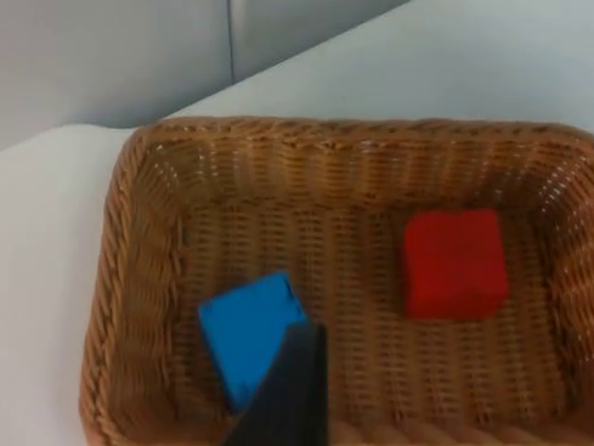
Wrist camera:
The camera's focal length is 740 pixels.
If the image were displayed upside down on a monitor, which of the red cube at [452, 248] or the blue cube at [244, 321] would a viewer see further down the screen?
a) the red cube
b) the blue cube
Answer: a)
To stop the blue cube at [244, 321] from being pushed sideways into the red cube at [452, 248], which side of the blue cube at [244, 321] should a stopper go on, left or right, as the camera sees it?
a) left
b) right
Answer: b)
From the viewpoint of someone standing in front of the camera but facing toward the lens, on which side, right or left, does the blue cube at [244, 321] sit relative to the red cube at [452, 248]?
a) left
b) right
Answer: b)
In pixel coordinates where y counts downward from the top row, which of the blue cube at [244, 321] or the red cube at [452, 248] has the smaller y value?
a) the blue cube
b) the red cube
Answer: b)
